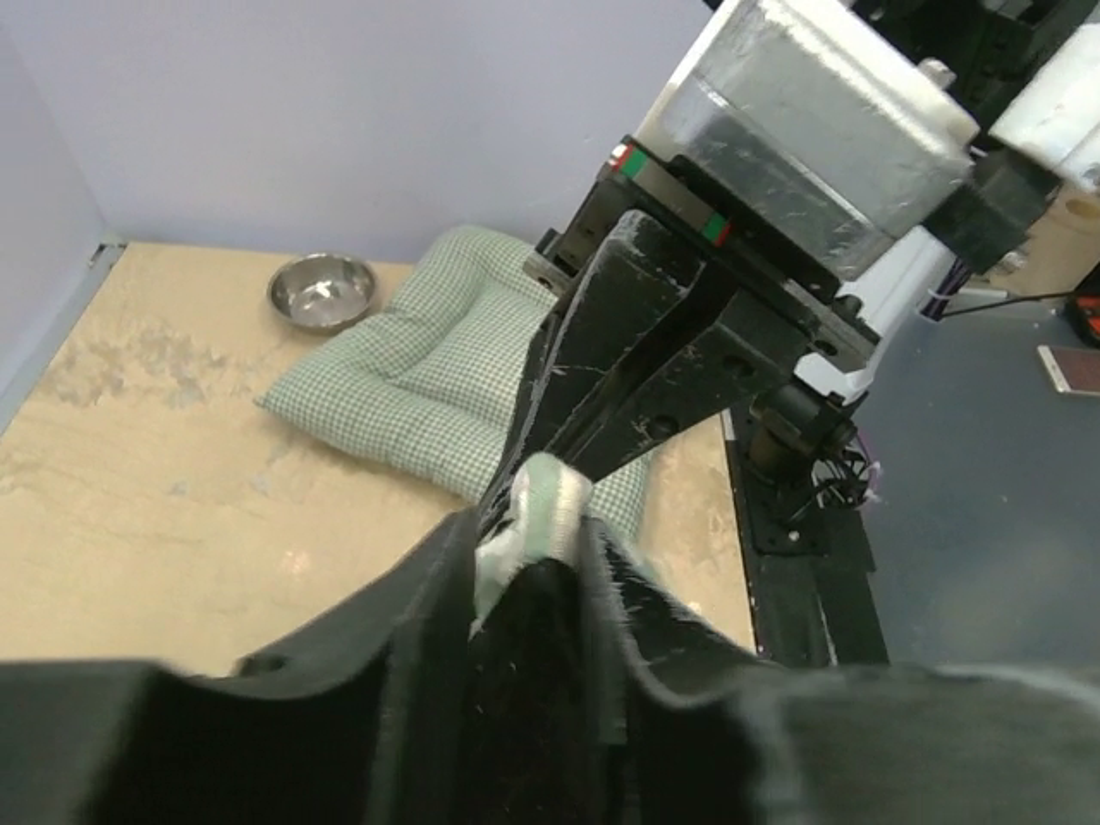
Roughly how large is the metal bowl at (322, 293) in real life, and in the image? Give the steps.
Physical span ≈ 11.3 cm
Edge pixels: (268, 293), (373, 293)
Span in pixels = 373 - 268 = 105 px
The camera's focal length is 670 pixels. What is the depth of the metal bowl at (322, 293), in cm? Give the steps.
Depth = focal length * physical span / span in pixels = 670 * 11.3 / 105 = 72.1 cm
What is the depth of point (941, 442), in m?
0.720
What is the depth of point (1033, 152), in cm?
9.5
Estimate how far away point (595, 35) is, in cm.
63.9
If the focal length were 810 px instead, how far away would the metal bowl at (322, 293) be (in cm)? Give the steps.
Depth = focal length * physical span / span in pixels = 810 * 11.3 / 105 = 87.2 cm
